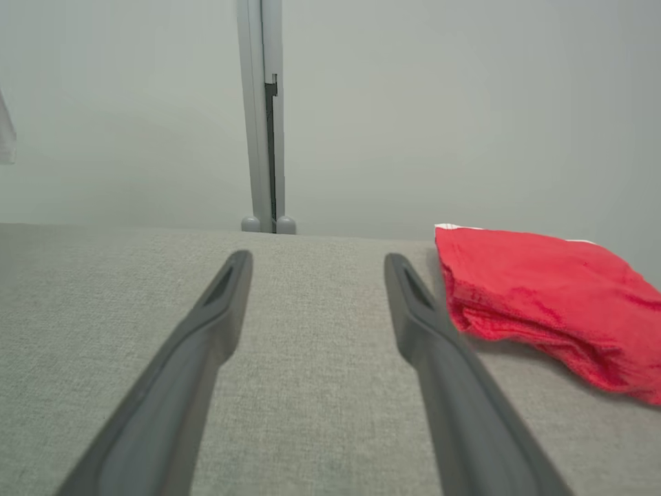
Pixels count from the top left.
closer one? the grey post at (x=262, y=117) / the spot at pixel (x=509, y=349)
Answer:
The spot at pixel (x=509, y=349), it seems.
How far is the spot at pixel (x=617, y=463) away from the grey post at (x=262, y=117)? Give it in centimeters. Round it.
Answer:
I get 59 cm.
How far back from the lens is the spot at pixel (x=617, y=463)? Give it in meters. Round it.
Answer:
The depth is 0.17 m.
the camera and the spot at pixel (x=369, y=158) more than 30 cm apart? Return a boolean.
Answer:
true
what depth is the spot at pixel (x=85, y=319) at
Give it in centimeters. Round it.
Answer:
The camera is 23 cm from the spot at pixel (x=85, y=319).
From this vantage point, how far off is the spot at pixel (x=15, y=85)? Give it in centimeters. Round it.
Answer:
That's 55 cm.
